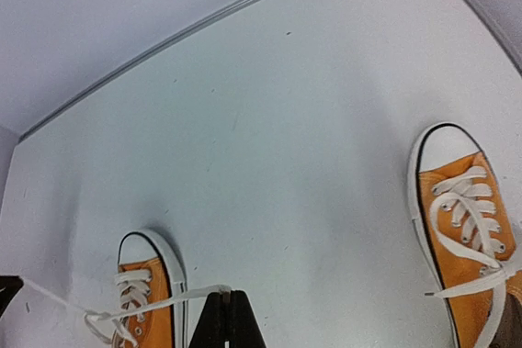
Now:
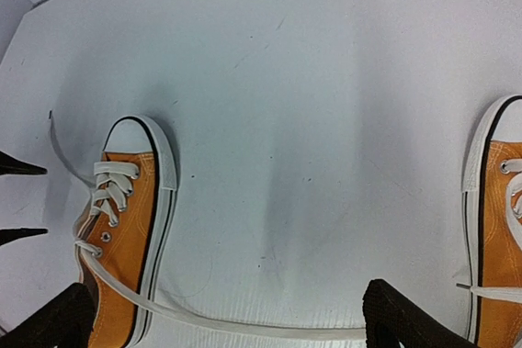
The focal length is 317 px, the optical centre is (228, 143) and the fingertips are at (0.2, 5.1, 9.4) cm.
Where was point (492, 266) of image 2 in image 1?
[448, 270]
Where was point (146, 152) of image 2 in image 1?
[153, 258]
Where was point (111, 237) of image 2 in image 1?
[142, 330]
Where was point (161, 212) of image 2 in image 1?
[177, 301]
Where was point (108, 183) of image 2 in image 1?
[129, 288]
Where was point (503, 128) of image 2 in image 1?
[427, 159]
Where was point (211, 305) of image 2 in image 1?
out of view
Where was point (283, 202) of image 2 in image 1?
[271, 270]
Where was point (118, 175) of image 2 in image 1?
[135, 281]
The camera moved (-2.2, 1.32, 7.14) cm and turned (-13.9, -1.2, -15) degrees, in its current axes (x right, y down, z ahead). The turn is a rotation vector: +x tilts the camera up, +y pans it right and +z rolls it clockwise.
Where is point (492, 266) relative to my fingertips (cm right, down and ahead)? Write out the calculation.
In image 1: (448, 270)
Lens distortion: too large to triangulate
Estimated depth ≈ 15.3 cm
Right of the camera ≈ 18.0 cm
Down from the camera ≈ 8.5 cm
From the fingertips = (right, down, depth) - fingertips = (18.0, 8.5, 15.3) - (0.2, 5.1, 9.4) = (17.8, 3.4, 5.9) cm
Between the fingers? no
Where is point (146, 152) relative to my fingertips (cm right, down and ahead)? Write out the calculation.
In image 1: (153, 258)
Lens distortion: small
Without the rotation = (153, 258) rotated by (13.9, 1.2, 15) degrees = (147, 156)
Shift in y = 156 - 152 = 4 px, too small to triangulate
Estimated depth ≈ 30.0 cm
Right of the camera ≈ -8.0 cm
Down from the camera ≈ 1.0 cm
From the fingertips = (right, down, depth) - fingertips = (-8.0, 1.0, 30.0) - (0.2, 5.1, 9.4) = (-8.2, -4.1, 20.6) cm
Between the fingers? no
